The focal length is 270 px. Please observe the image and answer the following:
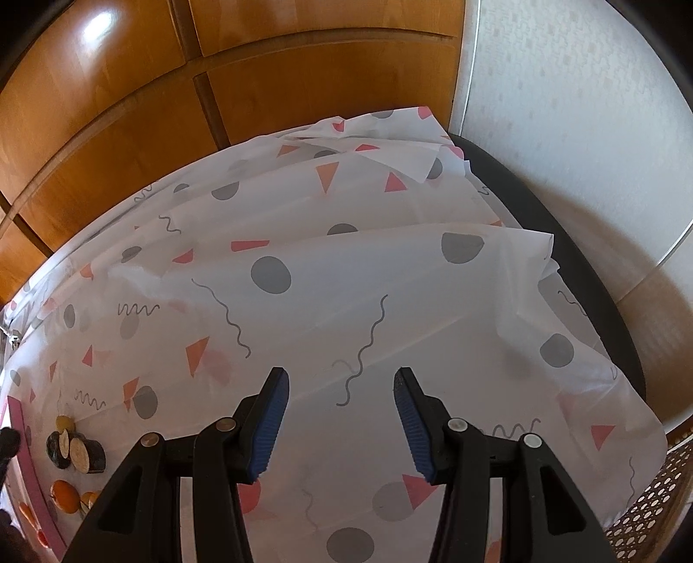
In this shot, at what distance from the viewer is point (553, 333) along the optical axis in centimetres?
14.5

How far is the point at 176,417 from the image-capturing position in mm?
167

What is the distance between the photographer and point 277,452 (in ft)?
0.511

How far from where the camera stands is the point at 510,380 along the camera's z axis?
0.165 m

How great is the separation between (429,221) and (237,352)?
0.685ft

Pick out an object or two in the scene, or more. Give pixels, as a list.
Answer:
- orange (64, 496)
- white wall (584, 109)

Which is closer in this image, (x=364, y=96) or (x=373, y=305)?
(x=373, y=305)

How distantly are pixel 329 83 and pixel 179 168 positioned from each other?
237 mm

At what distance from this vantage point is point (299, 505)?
5.40 inches

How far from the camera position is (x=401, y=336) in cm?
18.6

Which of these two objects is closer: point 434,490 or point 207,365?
point 434,490

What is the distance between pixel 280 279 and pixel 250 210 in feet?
0.333

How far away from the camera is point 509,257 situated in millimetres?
156

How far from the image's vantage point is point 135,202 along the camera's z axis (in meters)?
0.274

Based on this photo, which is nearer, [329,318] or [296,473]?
[296,473]

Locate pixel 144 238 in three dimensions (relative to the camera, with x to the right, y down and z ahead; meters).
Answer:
(-0.215, -0.069, 0.227)

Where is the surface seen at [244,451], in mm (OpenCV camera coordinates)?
(-29, 45, 68)

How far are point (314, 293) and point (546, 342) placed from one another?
176mm
